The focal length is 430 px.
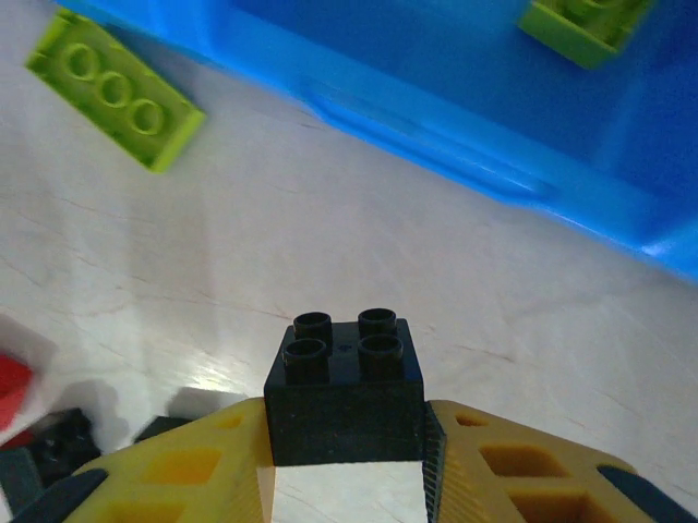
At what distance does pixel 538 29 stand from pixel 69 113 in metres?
0.186

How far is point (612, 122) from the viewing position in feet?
0.512

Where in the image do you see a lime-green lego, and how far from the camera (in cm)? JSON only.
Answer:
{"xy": [585, 21], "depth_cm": 13.8}

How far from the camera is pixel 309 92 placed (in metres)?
0.118

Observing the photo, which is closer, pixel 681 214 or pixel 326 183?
pixel 681 214

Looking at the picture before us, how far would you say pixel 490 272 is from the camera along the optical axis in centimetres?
17.5

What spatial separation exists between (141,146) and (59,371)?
115 millimetres

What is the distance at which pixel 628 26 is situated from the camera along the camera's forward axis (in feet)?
0.438

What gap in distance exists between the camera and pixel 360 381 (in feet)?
0.274

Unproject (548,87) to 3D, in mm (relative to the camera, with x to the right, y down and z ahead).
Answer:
(75, -65, 156)

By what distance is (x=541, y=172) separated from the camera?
0.114 meters

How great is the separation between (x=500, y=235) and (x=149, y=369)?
0.540ft

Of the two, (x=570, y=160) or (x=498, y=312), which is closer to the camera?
(x=570, y=160)

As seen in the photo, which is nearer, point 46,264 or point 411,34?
point 411,34

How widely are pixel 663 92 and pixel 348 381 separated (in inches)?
5.61

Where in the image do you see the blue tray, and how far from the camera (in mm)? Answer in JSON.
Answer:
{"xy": [459, 143], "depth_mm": 115}

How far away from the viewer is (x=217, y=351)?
191mm

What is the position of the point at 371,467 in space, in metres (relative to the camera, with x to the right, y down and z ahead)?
(0.012, 0.093, 0.194)

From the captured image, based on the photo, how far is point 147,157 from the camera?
0.168 m

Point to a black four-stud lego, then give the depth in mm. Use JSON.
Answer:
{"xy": [345, 387], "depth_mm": 83}
